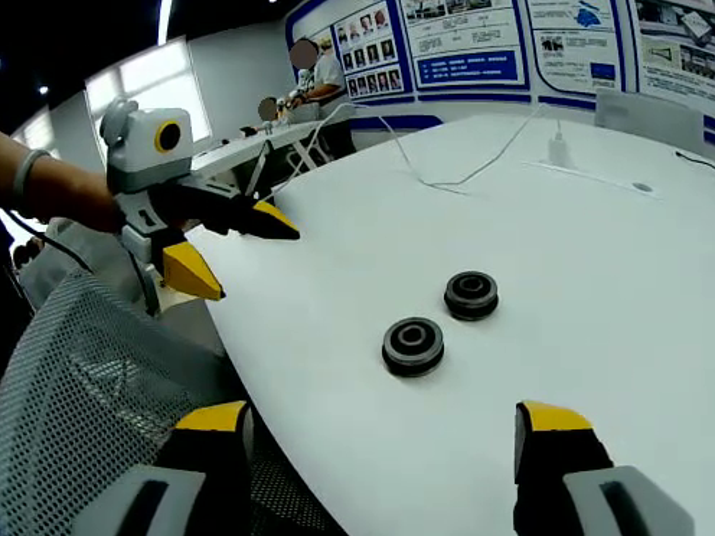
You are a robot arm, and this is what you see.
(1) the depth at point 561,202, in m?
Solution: 0.353 meters
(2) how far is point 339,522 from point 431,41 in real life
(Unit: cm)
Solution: 302.3 centimeters
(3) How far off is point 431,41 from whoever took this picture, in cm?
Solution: 212.0 centimeters
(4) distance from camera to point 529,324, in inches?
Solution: 8.2 inches
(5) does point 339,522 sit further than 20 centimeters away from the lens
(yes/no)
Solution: no
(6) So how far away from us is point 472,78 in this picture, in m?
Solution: 2.060 meters
